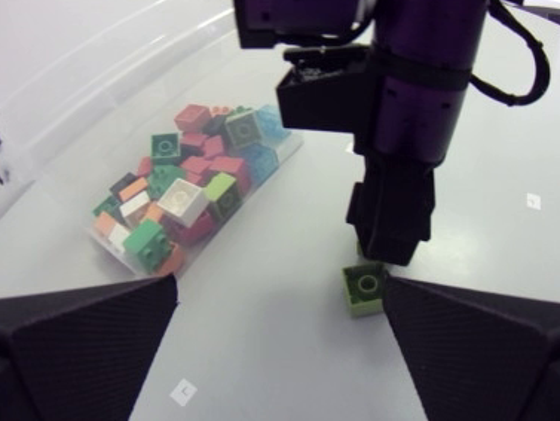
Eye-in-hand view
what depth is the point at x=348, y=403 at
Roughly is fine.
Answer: Looks like 19 centimetres.
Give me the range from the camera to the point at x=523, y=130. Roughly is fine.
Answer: Somewhere near 32 centimetres.
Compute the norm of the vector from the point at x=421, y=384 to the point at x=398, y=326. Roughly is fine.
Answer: Best guess: 2 centimetres.
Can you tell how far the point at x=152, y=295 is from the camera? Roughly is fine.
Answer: Roughly 9 centimetres.
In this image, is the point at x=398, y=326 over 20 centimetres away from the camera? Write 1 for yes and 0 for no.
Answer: 0
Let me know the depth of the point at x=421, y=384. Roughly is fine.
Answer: The camera is 8 centimetres from the point at x=421, y=384.
